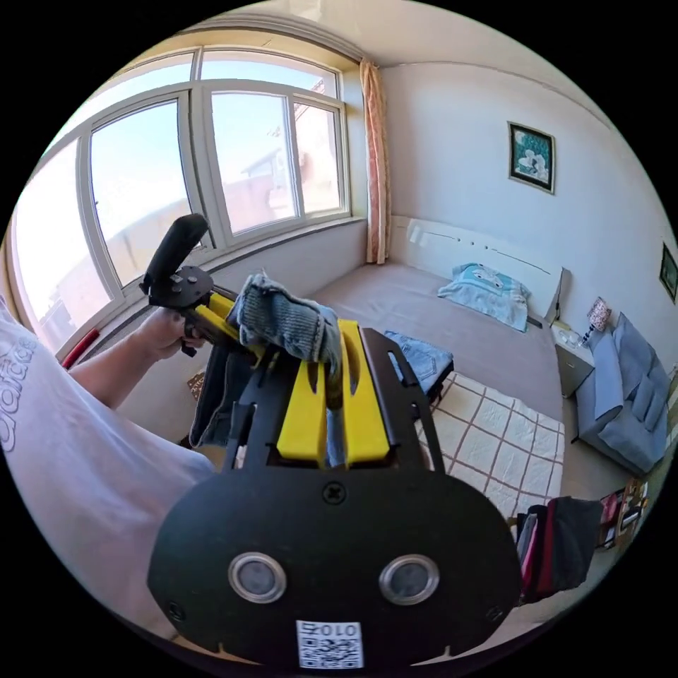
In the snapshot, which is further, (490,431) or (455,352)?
(455,352)

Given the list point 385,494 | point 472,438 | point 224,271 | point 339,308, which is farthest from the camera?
point 339,308

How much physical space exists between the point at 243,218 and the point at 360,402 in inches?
68.01

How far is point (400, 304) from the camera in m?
1.543

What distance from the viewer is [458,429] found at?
2.591 feet

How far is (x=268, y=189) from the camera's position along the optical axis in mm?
1287

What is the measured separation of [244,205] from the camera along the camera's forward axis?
1200mm

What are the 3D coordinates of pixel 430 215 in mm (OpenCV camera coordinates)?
(979, -1431, 1734)

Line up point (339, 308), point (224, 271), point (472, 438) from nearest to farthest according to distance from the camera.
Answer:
point (472, 438), point (224, 271), point (339, 308)

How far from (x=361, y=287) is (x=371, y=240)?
2.355ft

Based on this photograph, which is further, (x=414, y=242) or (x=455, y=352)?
(x=414, y=242)

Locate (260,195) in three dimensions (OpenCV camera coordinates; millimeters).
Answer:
(-664, -1243, 1260)

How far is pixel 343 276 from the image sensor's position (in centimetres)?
195.0

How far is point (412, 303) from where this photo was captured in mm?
1562

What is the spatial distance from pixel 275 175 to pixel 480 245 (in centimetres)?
207.8

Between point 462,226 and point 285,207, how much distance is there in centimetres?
177.1

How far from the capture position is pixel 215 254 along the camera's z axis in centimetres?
111.1

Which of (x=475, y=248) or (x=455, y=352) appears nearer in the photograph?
(x=455, y=352)

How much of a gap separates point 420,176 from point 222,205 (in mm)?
1944

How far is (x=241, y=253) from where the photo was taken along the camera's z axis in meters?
1.105

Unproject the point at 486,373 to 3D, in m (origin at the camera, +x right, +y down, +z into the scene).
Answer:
(0.885, 0.162, 0.998)

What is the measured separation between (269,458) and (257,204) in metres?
1.829

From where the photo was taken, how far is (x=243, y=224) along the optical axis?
1.256 meters
